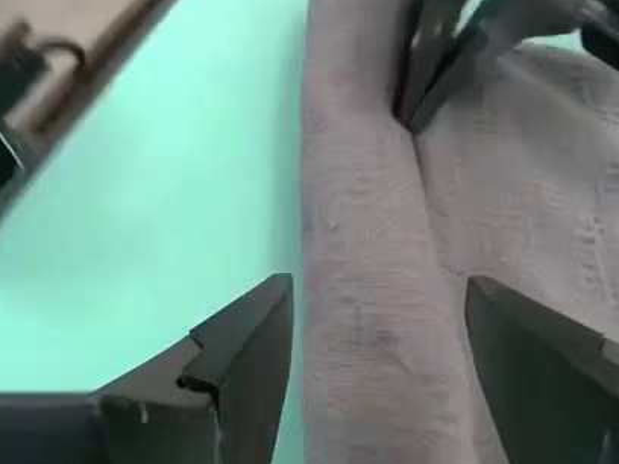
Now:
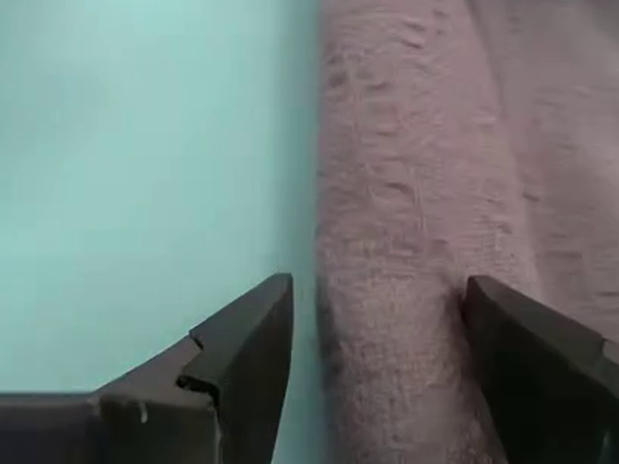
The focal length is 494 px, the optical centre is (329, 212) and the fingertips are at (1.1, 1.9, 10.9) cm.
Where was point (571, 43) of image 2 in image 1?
[507, 174]
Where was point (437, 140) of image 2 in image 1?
[386, 264]
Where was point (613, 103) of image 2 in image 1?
[541, 224]
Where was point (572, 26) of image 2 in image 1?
[510, 160]
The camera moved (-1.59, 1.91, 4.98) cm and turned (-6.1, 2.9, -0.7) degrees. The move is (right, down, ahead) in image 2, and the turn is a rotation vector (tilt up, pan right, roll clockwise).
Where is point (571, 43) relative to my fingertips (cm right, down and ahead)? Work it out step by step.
Match in image 1: (507, 174)
Lens distortion: small
With the camera's turn undone = (507, 174) rotated by (6.1, -2.9, 0.7) degrees = (482, 124)
Shift in x = 482 - 571 = -89 px
Pixels from centre = 482 - 329 = 153 px
Depth = (focal length * move right - pixels from centre * move ahead) / shift = (494 * (-1.59) - 153 * 4.98) / (-89) = (-785.46 - 761.94) / (-89) = -1547.4 / (-89) = 17.4 cm
Right of the camera = (x - centre x) * depth / focal length = (571 - 329) * 17.4 / 494 = 8.5 cm
Down from the camera = (y - centre y) * depth / focal length = (43 - 212) * 17.4 / 494 = -6.0 cm
Offset = (right, down, depth) - fingertips = (8.5, -6.0, 17.4) - (1.1, 1.9, 10.9) = (7.4, -7.9, 6.5) cm
Between the fingers? no
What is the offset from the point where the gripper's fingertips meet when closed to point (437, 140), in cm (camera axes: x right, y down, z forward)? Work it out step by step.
Match in image 1: (386, 264)
Lens distortion: small
With the camera's turn undone = (386, 264) rotated by (6.1, -2.9, 0.7) degrees = (360, 212)
Shift in x = 360 - 437 = -77 px
Pixels from centre = 360 - 329 = 31 px
Depth = (focal length * move right - pixels from centre * move ahead) / shift = (494 * (-1.59) - 31 * 4.98) / (-77) = (-785.46 - 154.38) / (-77) = -939.84 / (-77) = 12.2 cm
Right of the camera = (x - centre x) * depth / focal length = (437 - 329) * 12.2 / 494 = 2.7 cm
Down from the camera = (y - centre y) * depth / focal length = (140 - 212) * 12.2 / 494 = -1.8 cm
Offset = (right, down, depth) - fingertips = (2.7, -1.8, 12.2) - (1.1, 1.9, 10.9) = (1.6, -3.7, 1.3) cm
Between the fingers? no
